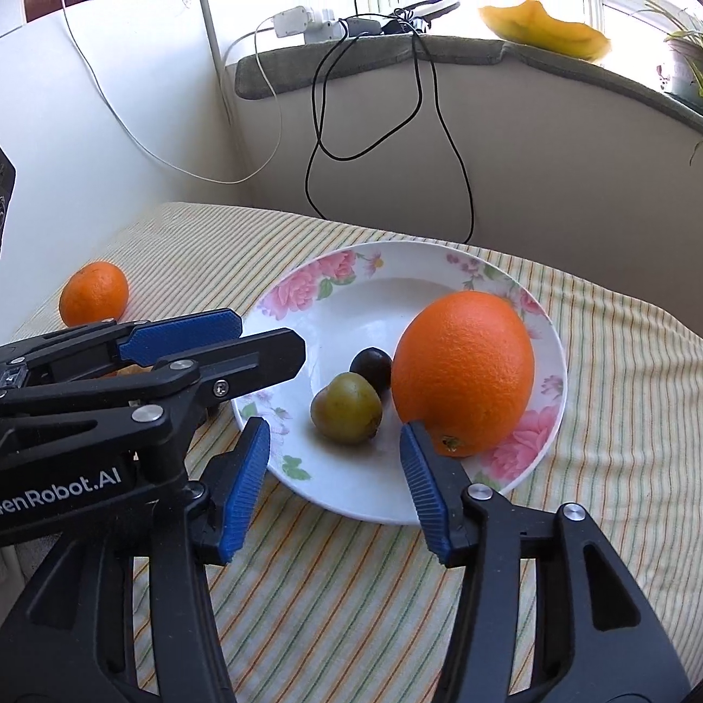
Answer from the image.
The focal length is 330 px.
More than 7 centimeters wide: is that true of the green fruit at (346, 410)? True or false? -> false
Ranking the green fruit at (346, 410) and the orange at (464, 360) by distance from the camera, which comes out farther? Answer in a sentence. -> Of the green fruit at (346, 410) and the orange at (464, 360), the one sitting further away is the green fruit.
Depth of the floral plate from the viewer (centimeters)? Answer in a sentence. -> The camera sees the floral plate at a depth of 21.5 centimeters.
